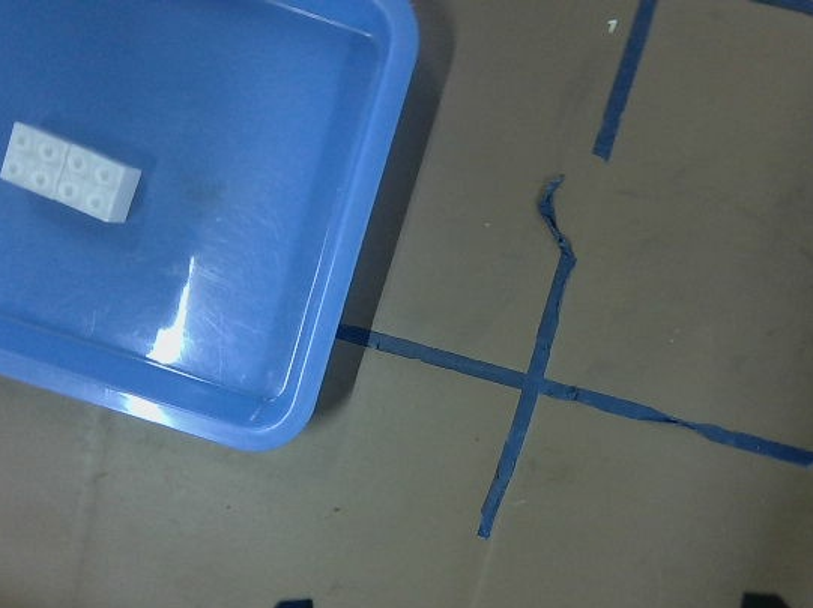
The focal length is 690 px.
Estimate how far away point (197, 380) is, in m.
0.417
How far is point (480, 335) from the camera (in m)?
0.410
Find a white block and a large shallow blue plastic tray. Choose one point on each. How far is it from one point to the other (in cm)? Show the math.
White block: at (86, 180), depth: about 38.1 cm
Large shallow blue plastic tray: at (187, 316), depth: about 41.2 cm
Gap across the image: about 8.4 cm
Depth gap = 41.2 - 38.1 = 3.1 cm
Total distance = sqrt(gap across the image^2 + depth gap^2) = sqrt(8.4^2 + 3.1^2) = 9.0 cm
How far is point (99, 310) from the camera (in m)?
0.413
